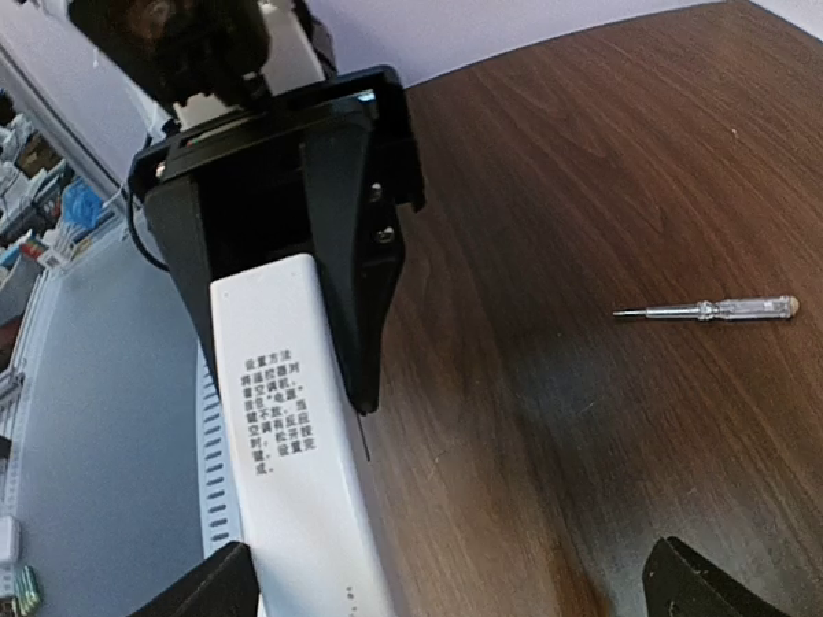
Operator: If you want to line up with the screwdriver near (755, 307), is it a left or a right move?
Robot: Hmm, right.
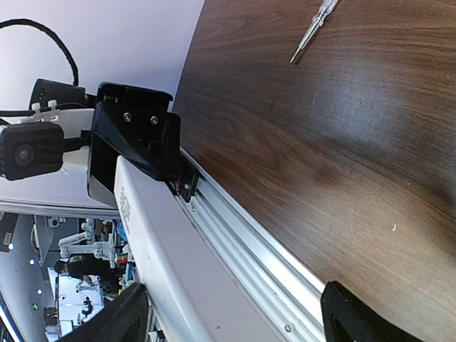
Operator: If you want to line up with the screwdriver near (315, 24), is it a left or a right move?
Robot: Hmm, right.
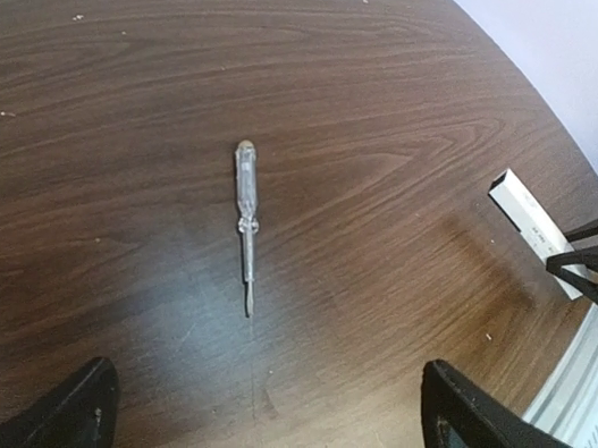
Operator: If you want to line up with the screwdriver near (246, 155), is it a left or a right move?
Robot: Hmm, left.
